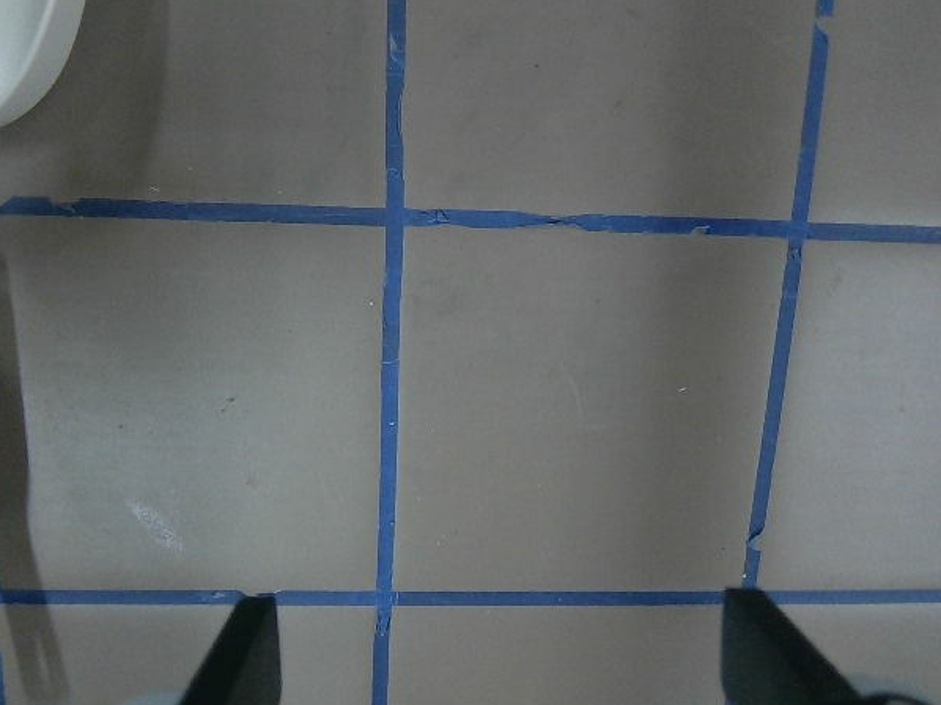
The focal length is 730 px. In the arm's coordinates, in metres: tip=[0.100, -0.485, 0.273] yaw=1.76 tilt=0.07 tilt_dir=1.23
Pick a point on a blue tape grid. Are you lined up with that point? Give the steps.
Blue tape grid: at (391, 361)
Spot straight below the gripper: (435, 376)
Error right in the image ≈ -0.027 m
Error up in the image ≈ 0.010 m
Image right, in the arm's axes = (cos(yaw), sin(yaw)) = (cos(1.76), sin(1.76)) = (-0.188, 0.982)
Image up, in the arm's axes = (-sin(yaw), cos(yaw)) = (-0.982, -0.188)
Move = error right × image right + error up × image up = -0.027 × (-0.188, 0.982) + 0.010 × (-0.982, -0.188) = (-0.005, -0.028) m
New position = tip + move = (0.100, -0.485) + (-0.005, -0.028) = (0.095, -0.513) m
Distance to move = √((-0.005)² + (-0.028)²) = 0.028 m
Lined up (within 0.02 m)? 0.028 ≥ 0.02, so no
